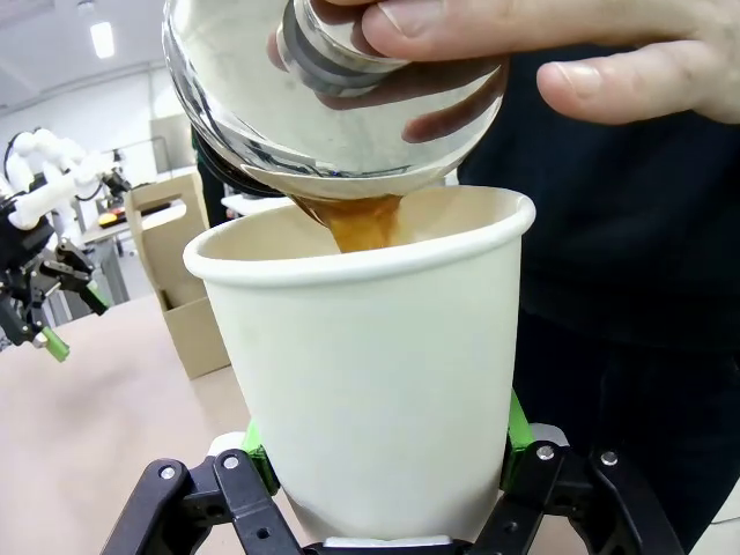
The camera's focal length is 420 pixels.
Tell me if point <161, 417> is farther away than point <89, 474>.
Yes.
Estimate the camera's range to point <49, 405>. Measure in inches. Just the number.
16.8
Could you estimate how far point <84, 445> is from the camera? Measure in inches. Just the number.
13.9
distance camera point <224, 534>
Measure in inches. Just the number.
10.1
